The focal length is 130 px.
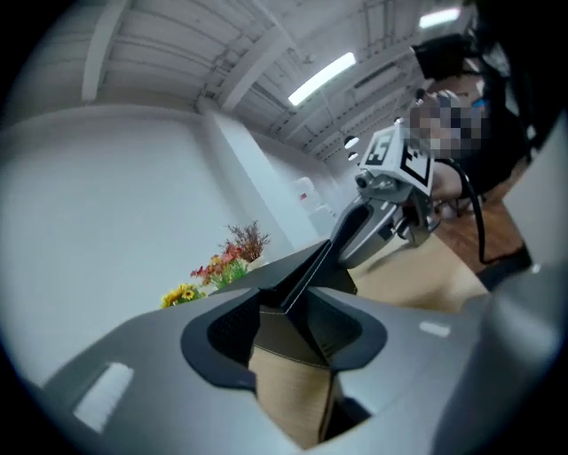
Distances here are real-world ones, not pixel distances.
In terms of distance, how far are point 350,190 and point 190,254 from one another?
17.143ft

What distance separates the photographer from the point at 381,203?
15.2cm

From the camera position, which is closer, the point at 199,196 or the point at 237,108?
the point at 199,196

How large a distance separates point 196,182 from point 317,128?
3920 mm

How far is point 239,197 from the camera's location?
128.6 cm

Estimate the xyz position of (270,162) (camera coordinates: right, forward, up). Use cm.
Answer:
(-25.2, 227.9, 115.0)

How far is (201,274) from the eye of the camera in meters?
0.340

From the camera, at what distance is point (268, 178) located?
1.385m

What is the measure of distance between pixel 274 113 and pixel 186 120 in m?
1.952

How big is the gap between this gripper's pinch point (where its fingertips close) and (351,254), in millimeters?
84

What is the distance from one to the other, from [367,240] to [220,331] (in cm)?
16.1

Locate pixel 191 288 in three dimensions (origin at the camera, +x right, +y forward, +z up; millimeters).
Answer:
(-338, 404, -229)

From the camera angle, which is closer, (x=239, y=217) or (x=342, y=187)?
(x=239, y=217)

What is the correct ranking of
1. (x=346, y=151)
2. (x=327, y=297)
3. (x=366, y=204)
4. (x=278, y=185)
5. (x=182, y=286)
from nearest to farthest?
(x=327, y=297) → (x=366, y=204) → (x=182, y=286) → (x=278, y=185) → (x=346, y=151)

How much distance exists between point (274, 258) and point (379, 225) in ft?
3.889

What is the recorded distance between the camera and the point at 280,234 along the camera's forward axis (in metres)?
1.169

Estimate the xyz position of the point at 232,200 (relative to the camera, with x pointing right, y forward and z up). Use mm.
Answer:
(-511, 1252, 249)

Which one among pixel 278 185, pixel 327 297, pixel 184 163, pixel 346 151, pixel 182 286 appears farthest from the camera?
pixel 346 151

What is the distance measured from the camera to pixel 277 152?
2685mm

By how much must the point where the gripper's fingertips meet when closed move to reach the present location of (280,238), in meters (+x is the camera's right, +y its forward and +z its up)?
(-0.037, 1.070, -0.061)

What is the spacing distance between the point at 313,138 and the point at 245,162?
366.1 cm

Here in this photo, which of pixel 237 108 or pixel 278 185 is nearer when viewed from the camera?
pixel 278 185

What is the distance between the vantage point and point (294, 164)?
2995 mm

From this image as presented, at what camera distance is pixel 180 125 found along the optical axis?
111.5cm

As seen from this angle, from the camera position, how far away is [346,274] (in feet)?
0.547

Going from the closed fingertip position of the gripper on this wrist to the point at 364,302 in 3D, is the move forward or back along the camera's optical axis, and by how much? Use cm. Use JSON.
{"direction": "back", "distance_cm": 5.0}

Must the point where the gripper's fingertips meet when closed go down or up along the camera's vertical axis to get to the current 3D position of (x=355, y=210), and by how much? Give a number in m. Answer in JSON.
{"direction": "up", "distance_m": 0.078}
